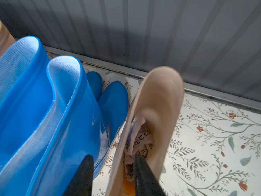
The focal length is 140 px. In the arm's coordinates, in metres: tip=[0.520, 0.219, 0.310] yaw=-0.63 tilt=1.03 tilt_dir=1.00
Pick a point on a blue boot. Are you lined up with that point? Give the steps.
Blue boot: at (23, 111)
Going straight down, the gripper lands at: (119, 166)
Error right in the image ≈ -0.119 m
Error up in the image ≈ 0.057 m
Image right, in the arm's axes = (cos(yaw), sin(yaw)) = (cos(-0.63), sin(-0.63)) = (0.808, -0.589)
Image up, in the arm's axes = (-sin(yaw), cos(yaw)) = (0.589, 0.808)
Move = error right × image right + error up × image up = -0.119 × (0.808, -0.589) + 0.057 × (0.589, 0.808) = (-0.063, 0.116) m
Goal = tip + move = (0.520, 0.219) + (-0.063, 0.116) = (0.457, 0.335) m
Length of the move = √((-0.063)² + 0.116²) = 0.132 m
Lined up (within 0.02 m)? 0.132 ≥ 0.02, so no
